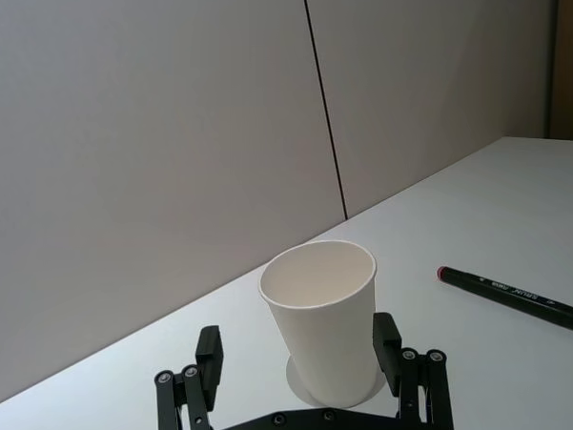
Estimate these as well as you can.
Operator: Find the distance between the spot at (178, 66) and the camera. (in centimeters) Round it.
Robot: 40
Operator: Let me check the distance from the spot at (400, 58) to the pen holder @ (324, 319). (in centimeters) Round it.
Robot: 45
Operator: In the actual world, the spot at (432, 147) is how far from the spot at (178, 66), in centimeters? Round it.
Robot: 44
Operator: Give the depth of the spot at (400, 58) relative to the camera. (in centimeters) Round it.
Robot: 56
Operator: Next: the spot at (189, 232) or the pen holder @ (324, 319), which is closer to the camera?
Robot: pen holder @ (324, 319)
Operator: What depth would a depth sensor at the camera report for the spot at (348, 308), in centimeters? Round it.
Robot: 25
